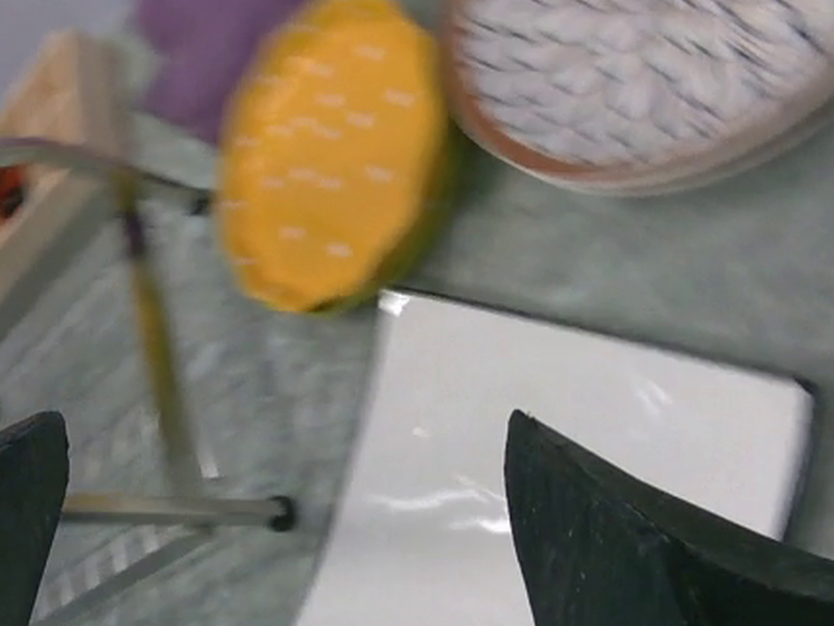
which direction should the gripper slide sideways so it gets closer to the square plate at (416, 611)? Right
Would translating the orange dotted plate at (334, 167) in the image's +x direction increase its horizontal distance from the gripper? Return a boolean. True
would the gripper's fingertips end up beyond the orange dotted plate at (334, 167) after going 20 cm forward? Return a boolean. False
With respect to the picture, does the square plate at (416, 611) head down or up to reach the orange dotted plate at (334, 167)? Up
